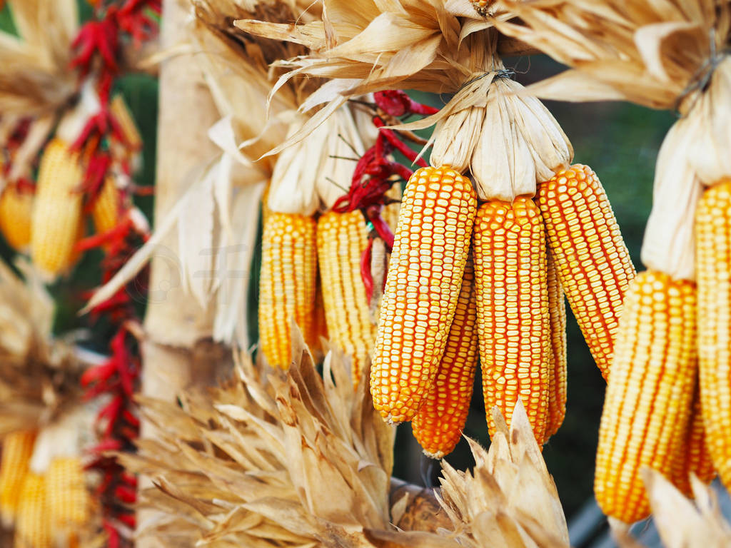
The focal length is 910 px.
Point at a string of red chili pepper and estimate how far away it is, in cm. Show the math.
Pixel: (381, 172)
Endpoints: (367, 299), (398, 91)
Apparent size = √((398 - 367)² + (299 - 91)²) = 210 px
Actual size ≈ 16.5 cm
Distance = focal length · actual size / apparent size = 910 · 16.5 / 210 = 71.5 cm
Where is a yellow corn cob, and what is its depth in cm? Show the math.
Pixel: (421, 287)
Endpoints: (392, 422), (447, 168)
Apparent size = √((447 - 392)² + (422 - 168)²) = 260 px
Actual size ≈ 17.0 cm
Distance = focal length · actual size / apparent size = 910 · 17.0 / 260 = 59.5 cm
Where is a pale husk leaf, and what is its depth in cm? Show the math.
Pixel: (672, 207)
Endpoints: (669, 275), (679, 120)
Apparent size = √((679 - 669)² + (275 - 120)²) = 155 px
Actual size ≈ 8.9 cm
Distance = focal length · actual size / apparent size = 910 · 8.9 / 155 = 52.3 cm
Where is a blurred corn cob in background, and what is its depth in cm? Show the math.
Pixel: (57, 209)
Endpoints: (51, 277), (61, 140)
Apparent size = √((61 - 51)² + (277 - 140)²) = 137 px
Actual size ≈ 18.2 cm
Distance = focal length · actual size / apparent size = 910 · 18.2 / 137 = 120.9 cm
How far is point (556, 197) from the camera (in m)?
0.600
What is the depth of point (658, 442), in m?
0.522
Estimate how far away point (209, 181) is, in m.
0.832
